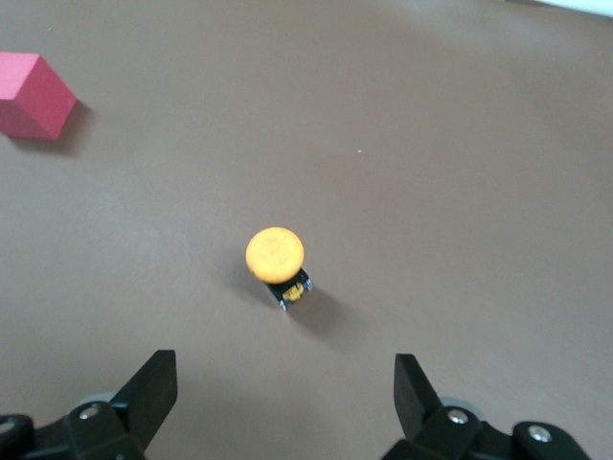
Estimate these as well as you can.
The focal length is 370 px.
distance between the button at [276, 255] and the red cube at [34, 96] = 30.3 cm
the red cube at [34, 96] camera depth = 35.0 cm
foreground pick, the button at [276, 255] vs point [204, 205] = the button at [276, 255]
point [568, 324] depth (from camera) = 27.8 cm
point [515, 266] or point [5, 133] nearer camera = point [515, 266]
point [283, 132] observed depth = 37.1 cm
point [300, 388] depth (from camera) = 27.1 cm
